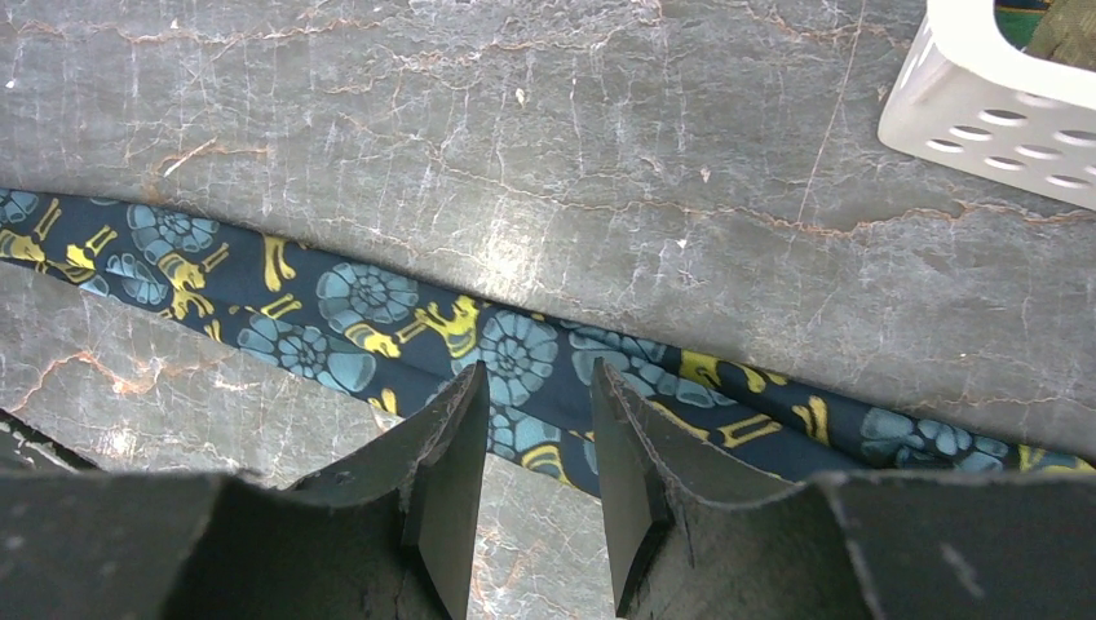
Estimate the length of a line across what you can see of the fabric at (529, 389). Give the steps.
Actual size ≈ 5.4 cm
Opposite edges: (510, 460), (549, 317)
Apparent size = sqrt((549 - 510)^2 + (460 - 317)^2) = 148 px
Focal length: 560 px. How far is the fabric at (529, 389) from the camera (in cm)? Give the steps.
Depth = focal length * actual size / apparent size = 560 * 5.4 / 148 = 20.4 cm
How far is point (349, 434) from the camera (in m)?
0.23
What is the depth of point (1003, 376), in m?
0.17
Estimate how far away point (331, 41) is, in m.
0.23
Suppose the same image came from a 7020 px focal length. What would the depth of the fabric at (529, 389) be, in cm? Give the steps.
Depth = focal length * actual size / apparent size = 7020 * 5.4 / 148 = 256.1 cm
